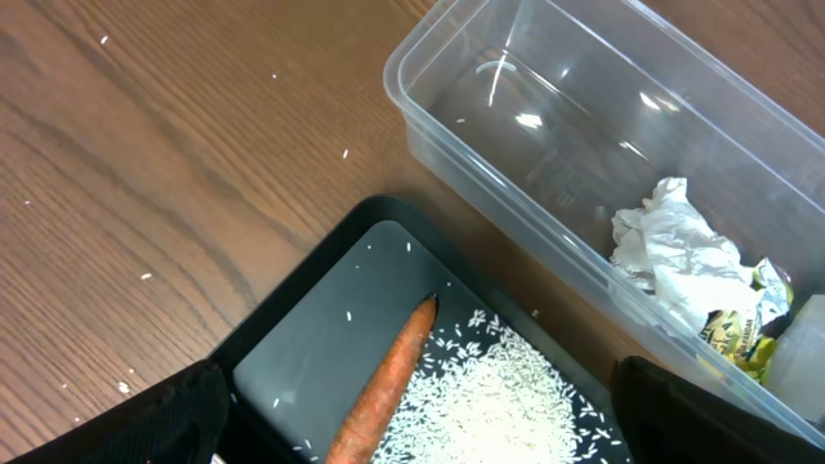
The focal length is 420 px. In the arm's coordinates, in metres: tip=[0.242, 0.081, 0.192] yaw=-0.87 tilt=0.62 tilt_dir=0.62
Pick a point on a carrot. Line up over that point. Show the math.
Carrot: at (362, 431)
Spot straight below the gripper: (397, 326)
Gap right in the picture ≈ -0.022 m
Gap up in the picture ≈ -0.063 m
Picture right, in the arm's axes = (cos(yaw), sin(yaw)) = (cos(-0.87), sin(-0.87)) = (0.645, -0.764)
Picture up, in the arm's axes = (-sin(yaw), cos(yaw)) = (0.764, 0.645)
Move = gap right × picture right + gap up × picture up = -0.022 × (0.645, -0.764) + (-0.063) × (0.764, 0.645) = (-0.062, -0.024) m
Target = tip + move = (0.242, 0.081) + (-0.062, -0.024) = (0.180, 0.057) m
Distance to move = √((-0.062)² + (-0.024)²) = 0.066 m
Lined up to begin with (within 0.02 m)? 0.066 ≥ 0.02, so no
